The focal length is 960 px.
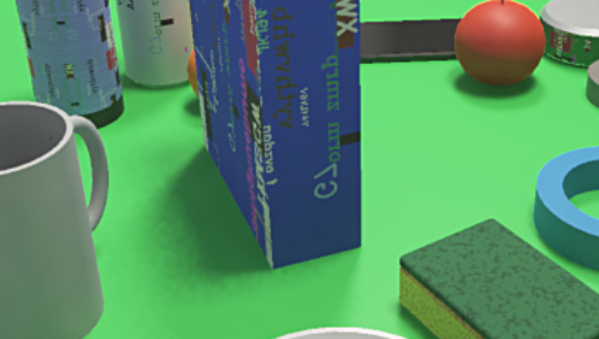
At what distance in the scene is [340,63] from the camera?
0.514 m

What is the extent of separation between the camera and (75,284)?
508mm

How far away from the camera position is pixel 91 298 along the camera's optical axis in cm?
52.4

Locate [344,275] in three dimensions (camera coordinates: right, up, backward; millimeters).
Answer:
(26, -62, -562)

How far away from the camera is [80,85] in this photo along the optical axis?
2.296 ft

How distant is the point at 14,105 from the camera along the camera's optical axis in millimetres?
514

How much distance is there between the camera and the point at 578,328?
0.468 meters

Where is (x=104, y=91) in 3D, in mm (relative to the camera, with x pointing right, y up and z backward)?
(-146, 58, -713)

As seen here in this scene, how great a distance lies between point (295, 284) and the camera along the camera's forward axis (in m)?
0.557

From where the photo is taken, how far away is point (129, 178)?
0.663 meters

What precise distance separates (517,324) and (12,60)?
0.537 meters

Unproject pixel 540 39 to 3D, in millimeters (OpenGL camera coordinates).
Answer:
(185, 100, -727)

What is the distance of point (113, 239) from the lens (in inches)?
23.73
